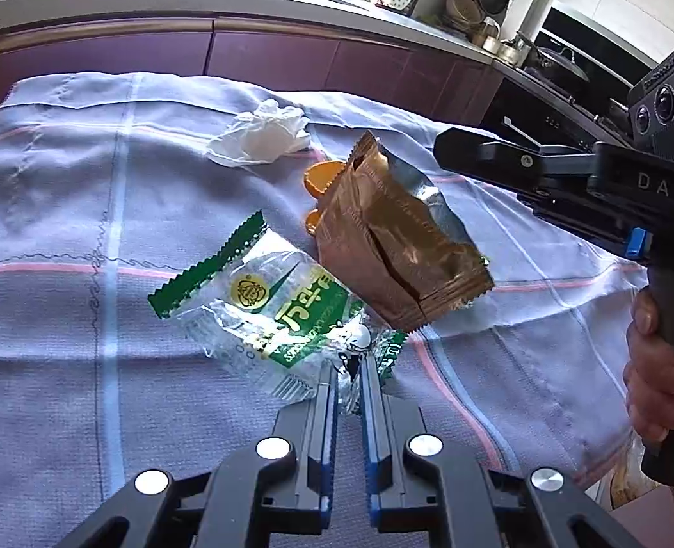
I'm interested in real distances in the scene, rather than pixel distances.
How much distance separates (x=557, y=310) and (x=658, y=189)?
205 millimetres

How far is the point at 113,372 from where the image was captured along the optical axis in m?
0.141

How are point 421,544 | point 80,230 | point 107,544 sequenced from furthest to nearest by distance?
point 80,230 > point 421,544 > point 107,544

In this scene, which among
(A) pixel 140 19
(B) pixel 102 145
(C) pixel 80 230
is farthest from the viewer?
(A) pixel 140 19

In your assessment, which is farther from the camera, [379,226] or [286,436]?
[379,226]

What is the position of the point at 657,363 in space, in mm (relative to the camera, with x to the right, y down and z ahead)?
(145, 41, 131)

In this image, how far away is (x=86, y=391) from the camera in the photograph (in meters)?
0.130

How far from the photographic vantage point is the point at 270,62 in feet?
2.274

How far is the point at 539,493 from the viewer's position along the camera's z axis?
0.060m

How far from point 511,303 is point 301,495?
245 mm

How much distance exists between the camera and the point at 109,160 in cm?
22.1

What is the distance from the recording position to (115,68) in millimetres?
466

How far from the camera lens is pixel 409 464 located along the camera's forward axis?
7.6cm

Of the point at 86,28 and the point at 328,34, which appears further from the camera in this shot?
the point at 328,34

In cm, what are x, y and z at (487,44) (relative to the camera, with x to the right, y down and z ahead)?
(76.8, -118.1, 167.3)

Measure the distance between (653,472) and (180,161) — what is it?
1.106 ft

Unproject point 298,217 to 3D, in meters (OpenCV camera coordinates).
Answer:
(-0.025, -0.037, 0.254)

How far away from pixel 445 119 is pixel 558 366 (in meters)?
1.479

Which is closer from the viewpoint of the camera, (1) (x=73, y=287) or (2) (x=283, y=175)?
(1) (x=73, y=287)

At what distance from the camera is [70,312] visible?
149mm

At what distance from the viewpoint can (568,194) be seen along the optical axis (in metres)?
0.137

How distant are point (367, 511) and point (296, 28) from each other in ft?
2.618

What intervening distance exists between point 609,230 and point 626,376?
0.253ft
